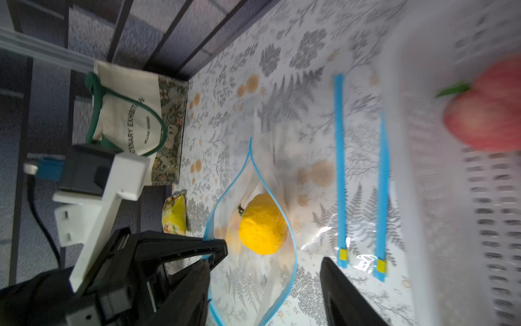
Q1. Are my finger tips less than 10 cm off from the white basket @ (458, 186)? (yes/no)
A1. no

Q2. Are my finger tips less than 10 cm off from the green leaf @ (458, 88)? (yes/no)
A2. no

